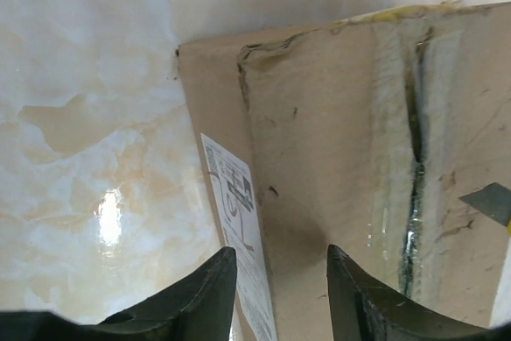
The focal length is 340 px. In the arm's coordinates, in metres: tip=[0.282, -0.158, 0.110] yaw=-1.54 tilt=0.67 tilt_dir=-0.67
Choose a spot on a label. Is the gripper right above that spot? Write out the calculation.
Label: at (227, 171)
Going straight down, the gripper lands at: (280, 254)
Error right in the picture ≈ -0.013 m
Error up in the picture ≈ 0.033 m
Picture right, in the arm's axes = (cos(yaw), sin(yaw)) = (cos(-1.54), sin(-1.54)) = (0.031, -1.000)
Picture up, in the arm's axes = (-sin(yaw), cos(yaw)) = (1.000, 0.031)
Move = error right × picture right + error up × picture up = -0.013 × (0.031, -1.000) + 0.033 × (1.000, 0.031) = (0.033, 0.014) m
Target = tip + move = (0.282, -0.158) + (0.033, 0.014) = (0.315, -0.144) m
Length of the move = √(0.033² + 0.014²) = 0.036 m
Lined up (within 0.02 m)? 0.036 ≥ 0.02, so no
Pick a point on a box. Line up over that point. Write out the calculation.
Box: at (345, 133)
Going straight down, the gripper lands at: (280, 254)
Error right in the picture ≈ 0.023 m
Error up in the picture ≈ 0.051 m
Picture right, in the arm's axes = (cos(yaw), sin(yaw)) = (cos(-1.54), sin(-1.54)) = (0.031, -1.000)
Picture up, in the arm's axes = (-sin(yaw), cos(yaw)) = (1.000, 0.031)
Move = error right × picture right + error up × picture up = 0.023 × (0.031, -1.000) + 0.051 × (1.000, 0.031) = (0.052, -0.021) m
Target = tip + move = (0.282, -0.158) + (0.052, -0.021) = (0.334, -0.179) m
Length of the move = √(0.052² + (-0.021)²) = 0.056 m
Lined up before moving (within 0.02 m)? 0.056 ≥ 0.02, so no
